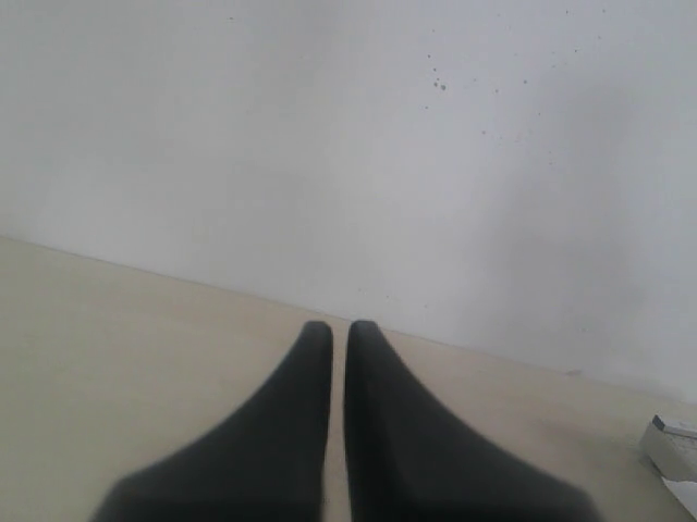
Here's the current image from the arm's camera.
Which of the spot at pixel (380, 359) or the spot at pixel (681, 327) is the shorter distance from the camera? spot at pixel (380, 359)
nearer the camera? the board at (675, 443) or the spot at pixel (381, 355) spot at pixel (381, 355)
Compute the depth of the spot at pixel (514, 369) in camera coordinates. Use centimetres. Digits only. 69.8
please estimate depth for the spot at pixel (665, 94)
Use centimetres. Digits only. 60.8
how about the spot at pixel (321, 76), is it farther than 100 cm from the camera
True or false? false
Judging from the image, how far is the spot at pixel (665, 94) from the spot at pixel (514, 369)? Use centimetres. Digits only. 37.9
